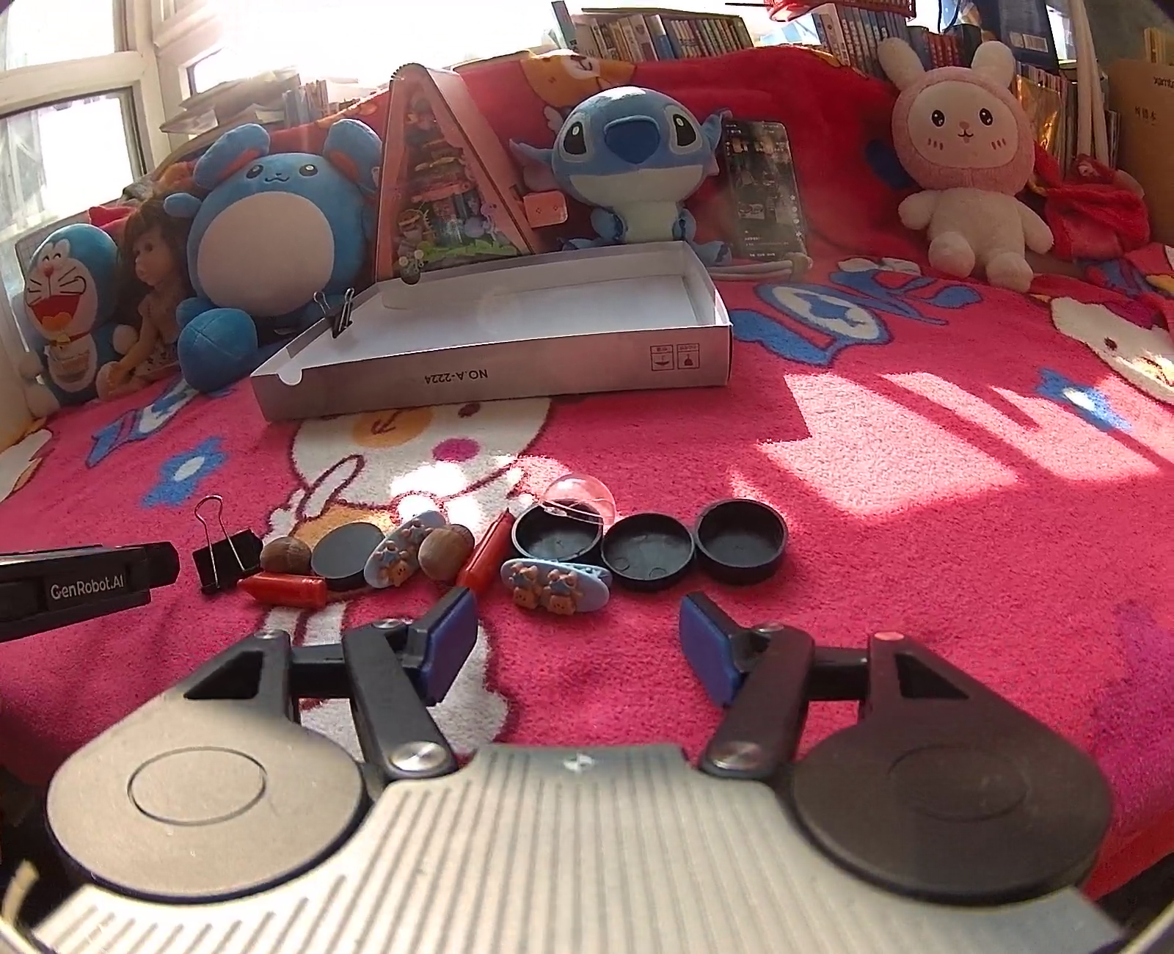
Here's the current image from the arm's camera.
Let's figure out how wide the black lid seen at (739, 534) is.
3.3 cm
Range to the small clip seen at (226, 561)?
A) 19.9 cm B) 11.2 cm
A
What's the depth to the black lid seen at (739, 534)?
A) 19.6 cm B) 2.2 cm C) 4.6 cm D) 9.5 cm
A
